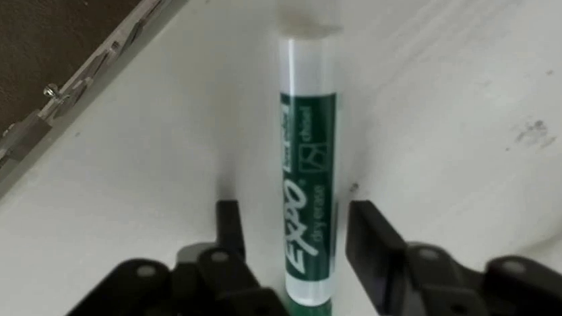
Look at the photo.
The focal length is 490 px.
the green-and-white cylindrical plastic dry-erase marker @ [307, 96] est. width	1.6cm
